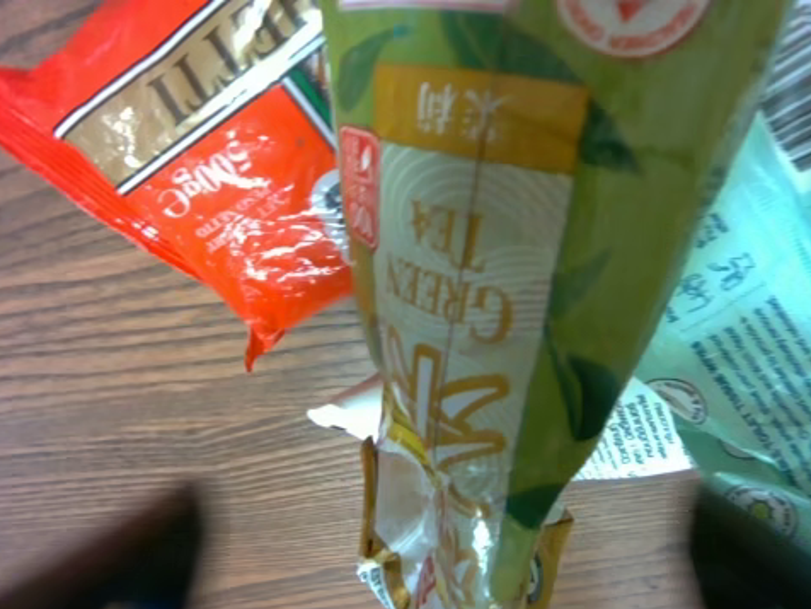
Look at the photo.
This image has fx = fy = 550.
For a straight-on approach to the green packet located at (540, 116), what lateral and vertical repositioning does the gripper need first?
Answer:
1.0 centimeters to the right / 6.5 centimeters up.
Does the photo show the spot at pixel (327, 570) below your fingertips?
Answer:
Yes.
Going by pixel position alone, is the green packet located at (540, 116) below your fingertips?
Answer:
No.
